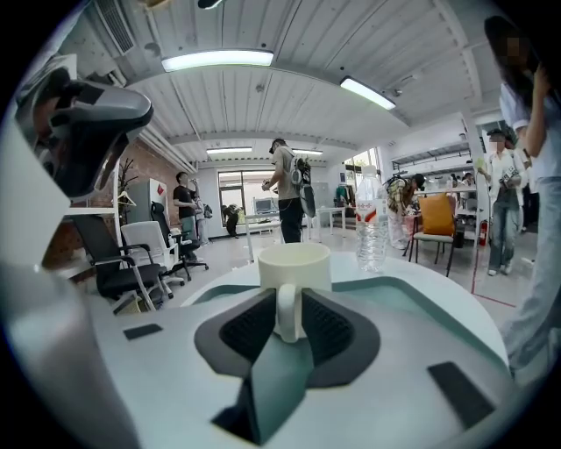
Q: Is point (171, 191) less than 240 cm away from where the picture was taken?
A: No
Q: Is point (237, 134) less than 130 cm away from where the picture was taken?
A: No
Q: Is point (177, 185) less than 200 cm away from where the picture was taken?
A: No
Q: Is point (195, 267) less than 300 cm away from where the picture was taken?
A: Yes
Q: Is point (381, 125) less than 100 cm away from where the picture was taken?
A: No
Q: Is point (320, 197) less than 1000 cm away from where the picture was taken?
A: Yes
